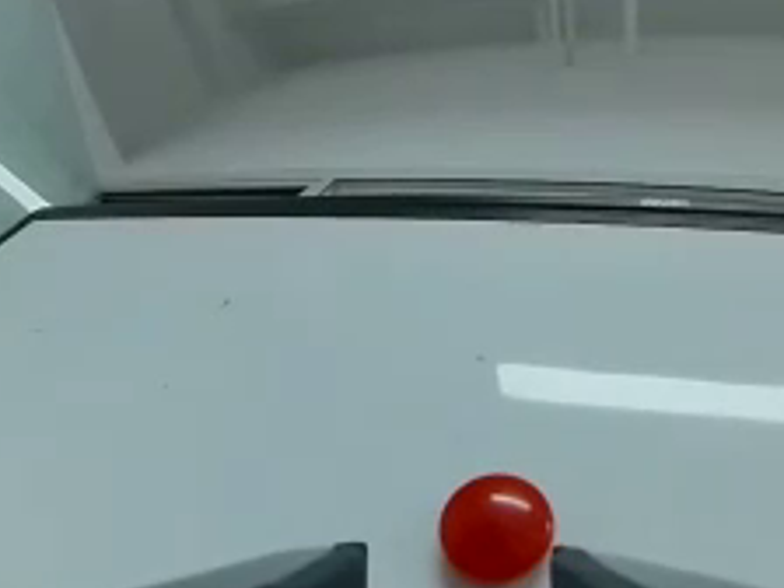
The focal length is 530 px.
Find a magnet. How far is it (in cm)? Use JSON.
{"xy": [491, 526], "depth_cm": 12.1}
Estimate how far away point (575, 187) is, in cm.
95.0
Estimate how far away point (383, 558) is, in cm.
13.4
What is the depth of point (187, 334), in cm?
23.6
